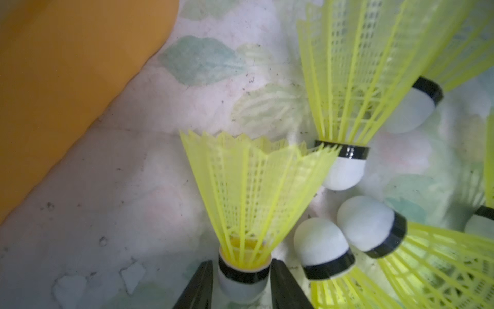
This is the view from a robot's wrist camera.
Measured from the fingertips in the gripper frame, the neon yellow-green shuttlecock near (369,44) lies 6 cm right, 10 cm up and 3 cm forward.
